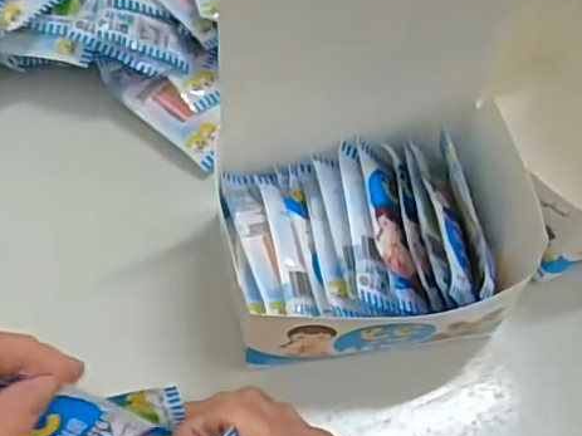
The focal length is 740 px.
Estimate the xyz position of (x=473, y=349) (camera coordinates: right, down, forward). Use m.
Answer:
(0.103, 0.075, 0.418)

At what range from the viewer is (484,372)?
40.5cm

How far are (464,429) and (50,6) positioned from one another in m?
0.350

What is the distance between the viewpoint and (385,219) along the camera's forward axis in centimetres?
39.6

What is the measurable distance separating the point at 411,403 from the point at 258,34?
0.206m

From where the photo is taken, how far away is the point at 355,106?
1.339 ft

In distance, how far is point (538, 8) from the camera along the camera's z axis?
0.473 m

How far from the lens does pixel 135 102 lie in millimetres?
470

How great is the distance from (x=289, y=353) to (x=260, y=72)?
14.2 cm

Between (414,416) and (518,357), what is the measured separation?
0.069 m

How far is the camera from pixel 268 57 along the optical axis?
36.4 centimetres

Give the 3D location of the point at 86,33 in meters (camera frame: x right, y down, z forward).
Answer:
(-0.126, -0.113, 0.455)

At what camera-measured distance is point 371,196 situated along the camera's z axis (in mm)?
403

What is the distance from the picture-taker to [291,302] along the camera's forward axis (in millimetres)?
375

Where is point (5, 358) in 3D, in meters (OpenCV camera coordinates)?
(-0.108, 0.053, 0.274)

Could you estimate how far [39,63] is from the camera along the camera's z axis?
0.490 m

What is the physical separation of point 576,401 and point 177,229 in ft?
0.803
